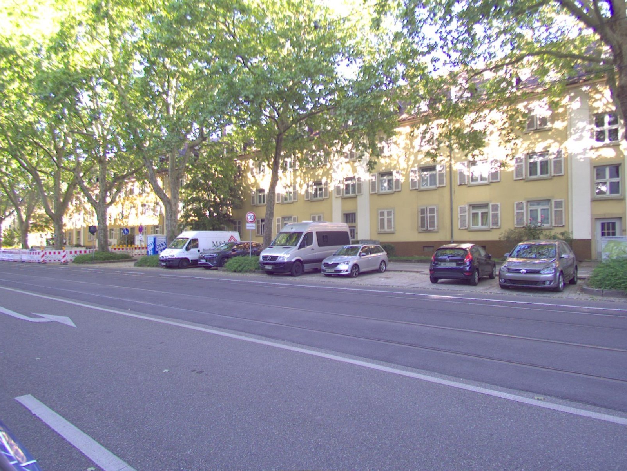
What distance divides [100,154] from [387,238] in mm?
22757

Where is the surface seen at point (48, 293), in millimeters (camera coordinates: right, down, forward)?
(-8254, 1749, 12057)

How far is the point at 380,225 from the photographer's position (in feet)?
101

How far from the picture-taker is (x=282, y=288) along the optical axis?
12.7 meters

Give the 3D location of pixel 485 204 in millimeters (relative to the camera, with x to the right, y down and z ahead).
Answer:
(11324, -1985, 26008)

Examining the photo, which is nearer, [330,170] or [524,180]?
[524,180]

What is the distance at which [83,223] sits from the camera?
62574mm

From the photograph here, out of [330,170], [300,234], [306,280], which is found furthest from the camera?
[330,170]

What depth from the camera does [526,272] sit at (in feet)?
39.5

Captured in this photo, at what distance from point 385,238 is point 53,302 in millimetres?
23732

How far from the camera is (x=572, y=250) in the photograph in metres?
14.2

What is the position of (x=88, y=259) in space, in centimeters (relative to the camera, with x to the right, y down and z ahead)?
(-1881, 194, 3231)

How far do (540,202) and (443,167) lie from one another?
642cm

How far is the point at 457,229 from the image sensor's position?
27.0 metres

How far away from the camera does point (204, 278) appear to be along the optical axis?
57.8 ft

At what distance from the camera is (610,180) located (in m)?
22.0

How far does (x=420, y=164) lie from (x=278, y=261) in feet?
51.0

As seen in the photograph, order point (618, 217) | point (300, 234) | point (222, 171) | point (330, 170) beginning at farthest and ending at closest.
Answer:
1. point (222, 171)
2. point (330, 170)
3. point (618, 217)
4. point (300, 234)

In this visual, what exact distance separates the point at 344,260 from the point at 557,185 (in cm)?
1489

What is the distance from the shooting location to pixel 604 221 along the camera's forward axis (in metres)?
22.2

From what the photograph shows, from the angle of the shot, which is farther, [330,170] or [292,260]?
[330,170]

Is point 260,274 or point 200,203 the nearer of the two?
point 260,274

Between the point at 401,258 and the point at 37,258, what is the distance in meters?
32.2
